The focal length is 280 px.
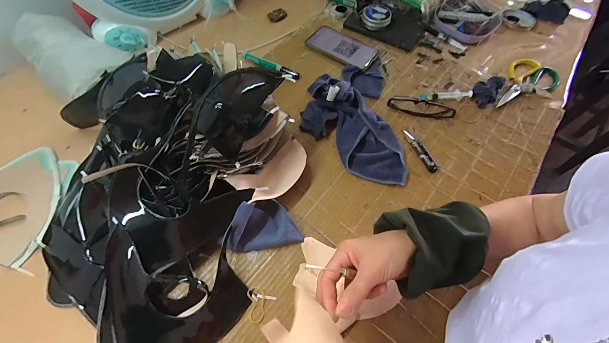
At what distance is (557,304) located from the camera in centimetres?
20.4

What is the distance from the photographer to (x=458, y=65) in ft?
2.091

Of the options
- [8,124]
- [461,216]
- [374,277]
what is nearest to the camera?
[374,277]

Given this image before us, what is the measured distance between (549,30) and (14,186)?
1246 mm

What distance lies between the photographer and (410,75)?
2.031ft

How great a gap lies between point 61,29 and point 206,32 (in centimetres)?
29.9

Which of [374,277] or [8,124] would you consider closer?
[374,277]

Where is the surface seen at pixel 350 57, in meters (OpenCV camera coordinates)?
(0.106, -0.260, 0.635)

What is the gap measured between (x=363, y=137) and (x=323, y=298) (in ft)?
1.033

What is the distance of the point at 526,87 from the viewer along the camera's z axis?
0.596 metres

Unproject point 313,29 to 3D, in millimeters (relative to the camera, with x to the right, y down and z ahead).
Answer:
(24, -364, 713)

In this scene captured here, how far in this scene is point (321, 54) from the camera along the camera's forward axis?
65.6 centimetres

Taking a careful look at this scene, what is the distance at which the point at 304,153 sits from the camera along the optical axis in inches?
19.61

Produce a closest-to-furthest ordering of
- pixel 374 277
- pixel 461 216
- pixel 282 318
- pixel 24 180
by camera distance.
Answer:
pixel 374 277, pixel 461 216, pixel 282 318, pixel 24 180

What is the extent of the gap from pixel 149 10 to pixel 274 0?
367 mm

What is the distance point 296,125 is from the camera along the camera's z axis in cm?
55.7

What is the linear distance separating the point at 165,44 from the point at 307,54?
13.88 inches

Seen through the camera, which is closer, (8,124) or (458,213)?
(458,213)

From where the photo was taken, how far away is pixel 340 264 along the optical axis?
0.318m

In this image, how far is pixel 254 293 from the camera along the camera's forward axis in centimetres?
41.1

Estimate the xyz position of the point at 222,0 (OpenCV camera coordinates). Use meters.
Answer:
(-0.201, -0.417, 0.680)

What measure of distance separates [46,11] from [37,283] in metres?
0.553

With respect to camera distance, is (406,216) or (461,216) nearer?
(406,216)
